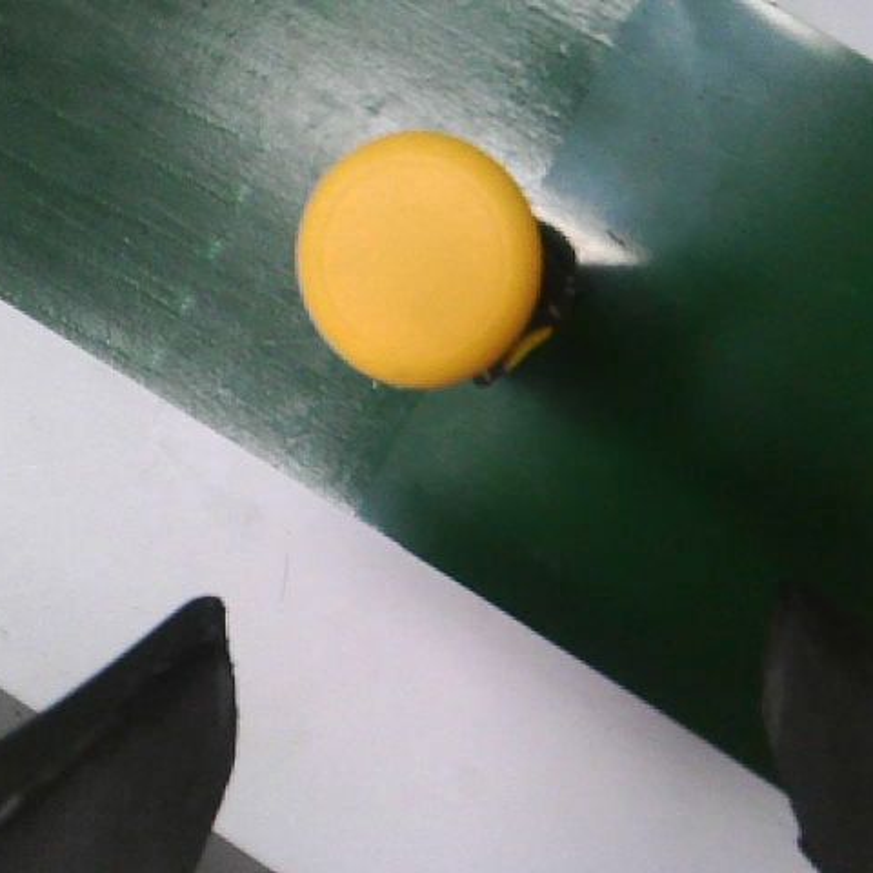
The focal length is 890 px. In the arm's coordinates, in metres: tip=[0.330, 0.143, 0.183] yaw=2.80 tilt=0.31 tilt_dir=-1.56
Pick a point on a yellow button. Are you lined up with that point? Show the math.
Yellow button: at (419, 250)
Where the gripper would land: (560, 524)
Offset right in the picture ≈ -0.010 m
Offset up in the picture ≈ 0.053 m
Picture right, in the arm's axes = (cos(yaw), sin(yaw)) = (cos(2.80), sin(2.80)) = (-0.942, 0.335)
Picture up, in the arm's axes = (-sin(yaw), cos(yaw)) = (-0.335, -0.942)
Move = offset right × picture right + offset up × picture up = -0.010 × (-0.942, 0.335) + 0.053 × (-0.335, -0.942) = (-0.008, -0.053) m
Target = tip + move = (0.330, 0.143) + (-0.008, -0.053) = (0.322, 0.090) m
Length of the move = √((-0.008)² + (-0.053)²) = 0.054 m
Lined up (within 0.02 m)? 0.054 ≥ 0.02, so no
